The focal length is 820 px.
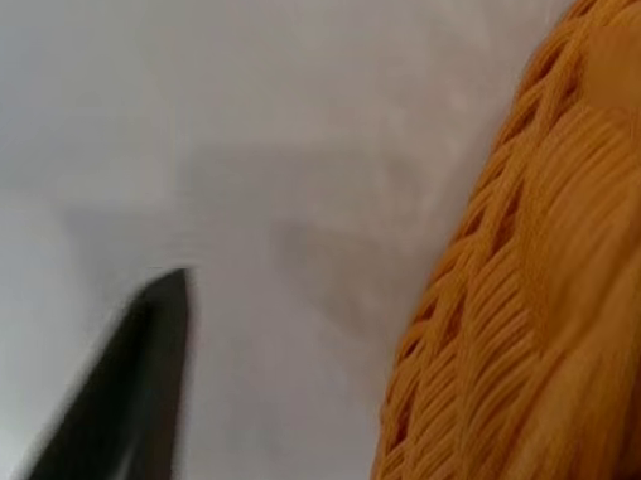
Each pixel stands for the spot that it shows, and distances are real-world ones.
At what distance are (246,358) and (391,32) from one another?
67 millimetres

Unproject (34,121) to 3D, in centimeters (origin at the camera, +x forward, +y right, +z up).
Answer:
(12.6, -4.3, 1.8)

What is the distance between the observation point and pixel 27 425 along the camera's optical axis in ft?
0.511

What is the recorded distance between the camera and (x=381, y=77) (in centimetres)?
13.5

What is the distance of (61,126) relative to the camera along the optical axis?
0.127 m

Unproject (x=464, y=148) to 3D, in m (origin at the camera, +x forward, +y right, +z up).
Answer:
(0.145, 0.025, 0.016)

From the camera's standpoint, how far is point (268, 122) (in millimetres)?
134

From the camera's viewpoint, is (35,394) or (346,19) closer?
(346,19)

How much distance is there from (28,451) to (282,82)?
0.295 feet

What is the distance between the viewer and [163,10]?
0.122m

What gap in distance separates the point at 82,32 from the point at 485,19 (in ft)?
0.203

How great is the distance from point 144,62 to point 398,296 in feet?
0.216

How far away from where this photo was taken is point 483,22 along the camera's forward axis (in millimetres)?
134

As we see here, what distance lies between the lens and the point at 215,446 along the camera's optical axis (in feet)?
0.555

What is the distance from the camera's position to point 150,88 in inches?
5.00

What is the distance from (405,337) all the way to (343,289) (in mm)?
18

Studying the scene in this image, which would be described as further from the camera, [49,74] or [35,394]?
[35,394]

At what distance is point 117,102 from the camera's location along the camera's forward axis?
127 millimetres

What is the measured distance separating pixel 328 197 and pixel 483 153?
0.094ft

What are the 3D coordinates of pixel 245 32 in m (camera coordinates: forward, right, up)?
(0.126, -0.011, 0.031)
